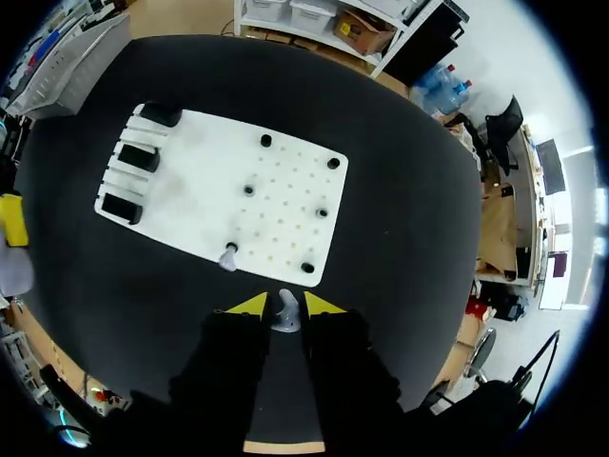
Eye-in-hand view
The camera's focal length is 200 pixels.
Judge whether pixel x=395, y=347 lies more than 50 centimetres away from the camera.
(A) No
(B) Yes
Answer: (A) No
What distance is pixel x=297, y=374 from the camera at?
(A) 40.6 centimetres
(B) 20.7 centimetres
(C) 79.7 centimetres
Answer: (B) 20.7 centimetres
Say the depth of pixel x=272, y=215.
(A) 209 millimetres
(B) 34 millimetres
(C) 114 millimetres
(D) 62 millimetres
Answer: (A) 209 millimetres
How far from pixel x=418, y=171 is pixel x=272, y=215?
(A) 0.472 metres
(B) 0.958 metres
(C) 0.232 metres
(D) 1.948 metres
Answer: (C) 0.232 metres
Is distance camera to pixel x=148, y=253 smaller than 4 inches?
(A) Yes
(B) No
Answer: (B) No
